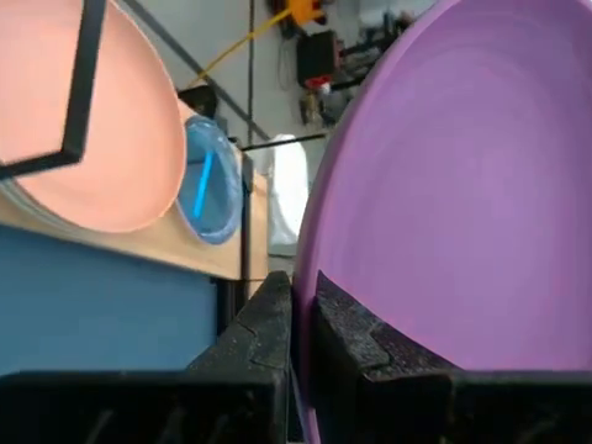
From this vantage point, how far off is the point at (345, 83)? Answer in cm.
453.1 cm
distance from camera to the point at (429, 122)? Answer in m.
0.141 m
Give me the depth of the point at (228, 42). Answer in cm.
270.1 cm
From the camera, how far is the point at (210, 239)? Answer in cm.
47.9 cm
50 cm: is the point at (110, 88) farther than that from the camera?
No
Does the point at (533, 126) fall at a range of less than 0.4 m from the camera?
Yes
